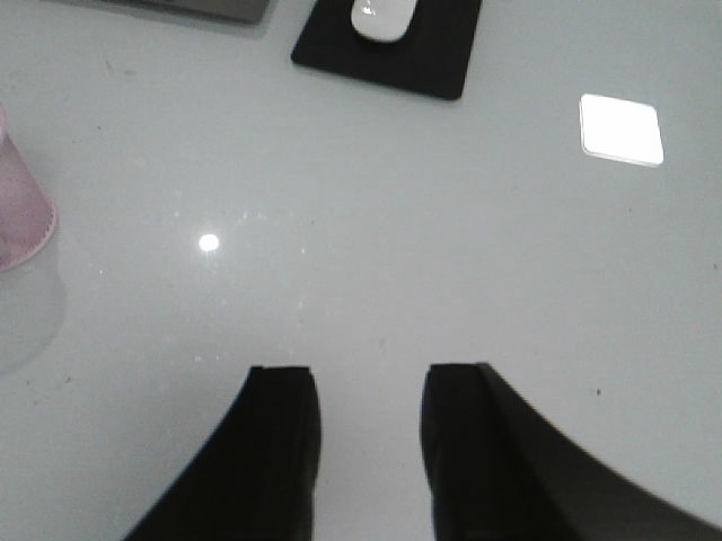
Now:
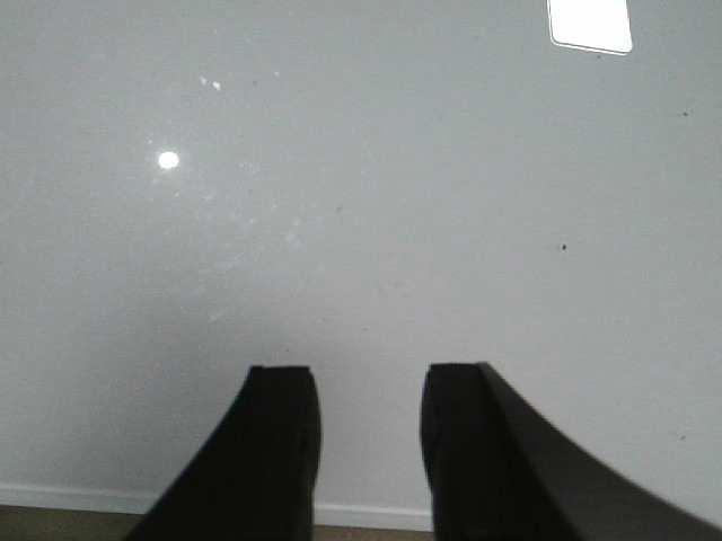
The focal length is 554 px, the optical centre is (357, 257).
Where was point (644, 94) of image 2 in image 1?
[674, 244]
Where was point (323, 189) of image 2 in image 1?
[368, 324]
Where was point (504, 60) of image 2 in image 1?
[540, 207]
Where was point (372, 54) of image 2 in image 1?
[418, 198]
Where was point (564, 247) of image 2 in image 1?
[599, 394]
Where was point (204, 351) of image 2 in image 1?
hidden
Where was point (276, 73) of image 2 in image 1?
[331, 213]
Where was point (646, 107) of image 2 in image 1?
[677, 258]
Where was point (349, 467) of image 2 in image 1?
out of view
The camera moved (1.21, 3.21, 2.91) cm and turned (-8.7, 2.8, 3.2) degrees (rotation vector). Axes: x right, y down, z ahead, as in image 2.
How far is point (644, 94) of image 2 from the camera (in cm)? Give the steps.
Match in image 1: (674, 244)
Lens distortion: small
Without the rotation = (674, 244) rotated by (8.7, -2.8, -3.2) degrees = (641, 143)
Parallax in y = 143 − 94 = 49 px
Pixels from centre = 143 − 257 = -114 px
Depth = (focal length × move down − pixels from centre × move ahead) ÷ parallax = (554 × 3.21 − (-114) × 2.91) ÷ 49 = (1778.34 − (-331.74)) ÷ 49 = 2110.08 ÷ 49 = 43.1 cm
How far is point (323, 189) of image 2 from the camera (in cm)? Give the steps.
Match in image 1: (368, 324)
Lens distortion: small
Without the rotation = (368, 324) rotated by (8.7, -2.8, -3.2) degrees = (342, 240)
Parallax in y = 240 − 189 = 51 px
Pixels from centre = 240 − 257 = -17 px
Depth = (focal length × move down − pixels from centre × move ahead) ÷ parallax = (554 × 3.21 − (-17) × 2.91) ÷ 51 = (1778.34 − (-49.47)) ÷ 51 = 1827.81 ÷ 51 = 35.8 cm
